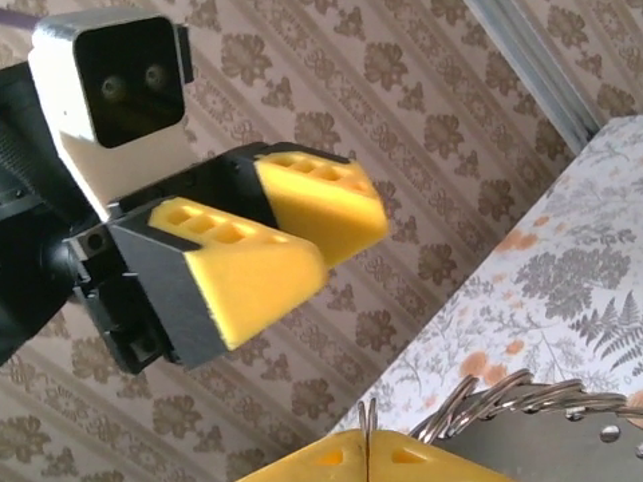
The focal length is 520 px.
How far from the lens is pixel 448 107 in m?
0.78

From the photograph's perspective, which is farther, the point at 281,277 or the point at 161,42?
the point at 161,42

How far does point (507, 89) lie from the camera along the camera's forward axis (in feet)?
2.63

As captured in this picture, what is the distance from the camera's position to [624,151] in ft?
2.22

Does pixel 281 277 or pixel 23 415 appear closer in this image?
pixel 281 277

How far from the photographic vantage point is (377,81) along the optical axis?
29.68 inches

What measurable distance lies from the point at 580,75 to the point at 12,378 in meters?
0.89

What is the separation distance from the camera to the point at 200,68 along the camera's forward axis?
2.292ft

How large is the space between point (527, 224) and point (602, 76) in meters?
0.24

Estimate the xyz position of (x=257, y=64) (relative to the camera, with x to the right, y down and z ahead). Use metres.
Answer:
(-0.084, -0.235, 0.715)

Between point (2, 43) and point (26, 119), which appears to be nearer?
point (26, 119)

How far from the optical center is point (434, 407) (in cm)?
59.3

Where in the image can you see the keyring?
(600,405)

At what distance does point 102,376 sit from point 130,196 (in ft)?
1.94

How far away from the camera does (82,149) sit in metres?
0.20

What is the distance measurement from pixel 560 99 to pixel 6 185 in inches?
30.96

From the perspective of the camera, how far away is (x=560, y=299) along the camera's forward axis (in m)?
0.56

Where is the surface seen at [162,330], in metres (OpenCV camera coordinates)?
(-0.061, 0.035, 0.206)
